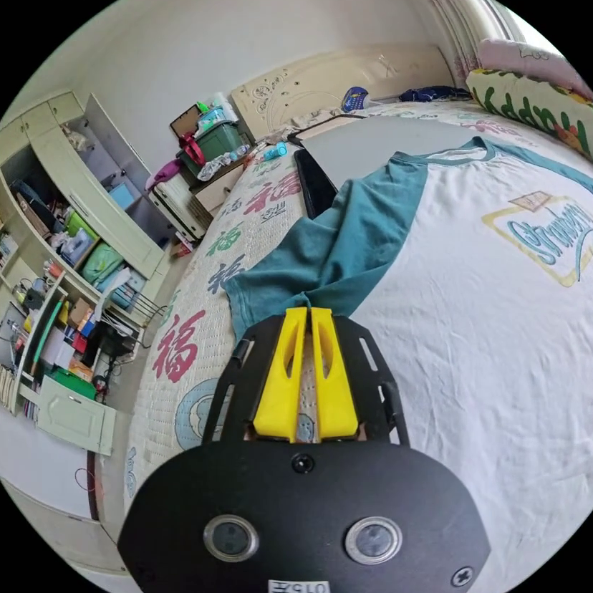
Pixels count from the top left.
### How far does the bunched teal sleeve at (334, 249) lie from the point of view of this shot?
380 millimeters, roughly.

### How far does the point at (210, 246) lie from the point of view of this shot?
908 millimeters, roughly.

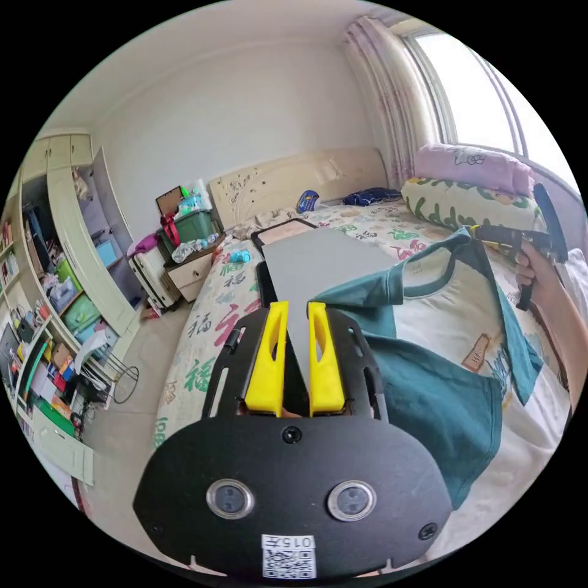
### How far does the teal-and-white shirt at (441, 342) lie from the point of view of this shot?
483 millimeters, roughly.

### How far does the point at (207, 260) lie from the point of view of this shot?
2401 millimeters, roughly.

